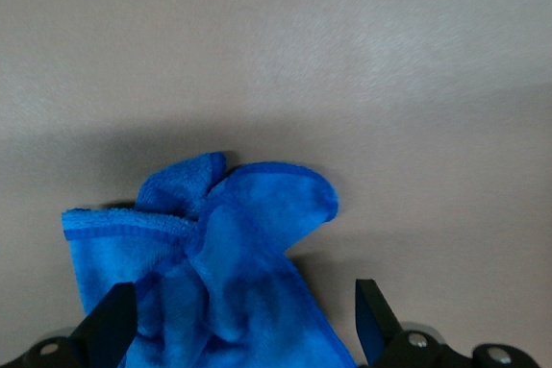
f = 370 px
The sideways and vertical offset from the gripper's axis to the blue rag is 7 mm left and 8 mm down.
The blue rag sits 159 mm from the camera.
